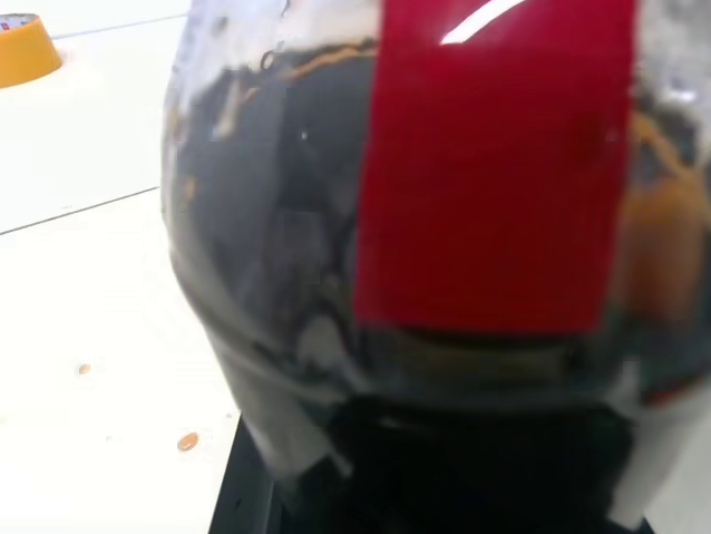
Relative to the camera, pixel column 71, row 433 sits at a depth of 5.4 in.
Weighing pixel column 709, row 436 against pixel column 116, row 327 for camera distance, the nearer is pixel column 709, row 436.
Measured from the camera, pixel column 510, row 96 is 4.3 in away.
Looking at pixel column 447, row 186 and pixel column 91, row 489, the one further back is pixel column 91, row 489.
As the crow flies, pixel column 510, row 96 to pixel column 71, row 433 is 6.4 in.
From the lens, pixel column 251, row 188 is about 4.2 in away.
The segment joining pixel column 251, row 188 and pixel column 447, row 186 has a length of 1.8 in.
